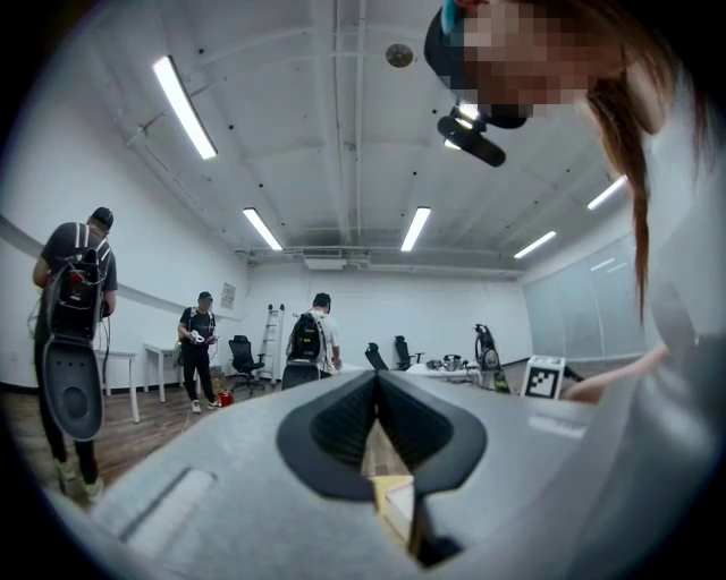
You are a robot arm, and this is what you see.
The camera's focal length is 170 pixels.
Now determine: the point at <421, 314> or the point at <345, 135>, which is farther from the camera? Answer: The more distant is the point at <421, 314>.
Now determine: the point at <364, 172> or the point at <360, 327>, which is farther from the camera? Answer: The more distant is the point at <360, 327>.
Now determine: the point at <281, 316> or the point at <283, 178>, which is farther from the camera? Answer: The more distant is the point at <281, 316>.
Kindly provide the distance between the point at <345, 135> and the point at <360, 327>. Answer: Straight line: 11 feet.
